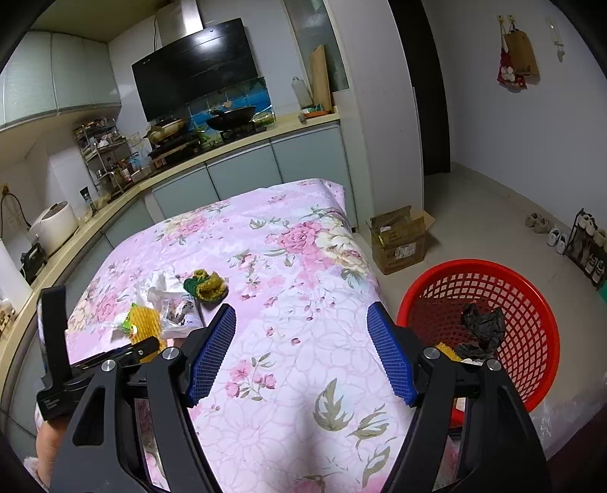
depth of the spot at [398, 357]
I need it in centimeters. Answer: 7.5 cm
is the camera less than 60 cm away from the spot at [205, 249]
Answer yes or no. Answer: Yes
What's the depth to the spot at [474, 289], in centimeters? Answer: 25.1 cm
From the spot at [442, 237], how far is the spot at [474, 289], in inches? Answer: 46.7 in
